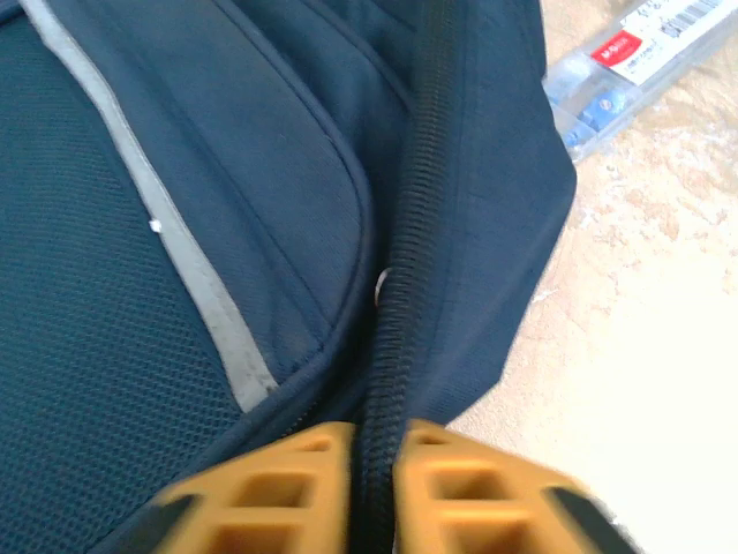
Question: What's the distance from my viewpoint to the surface at (351,241) (inches)? Round it.
Answer: ~5in

Question: depth check: the surface at (42,294) vs the surface at (186,90), which is farther
Answer: The surface at (186,90)

Question: Quick one: depth of the surface at (190,90) (inches)? Round it.
Answer: ~6in

Question: When you look at this picture and think about how far things are from the camera, which would you say is nearer, the surface at (236,229) or the surface at (619,69)?
Answer: The surface at (236,229)

Question: Tell me the distance from the viewpoint to the surface at (654,367). Measure in inches. Round it.
Answer: ~6in

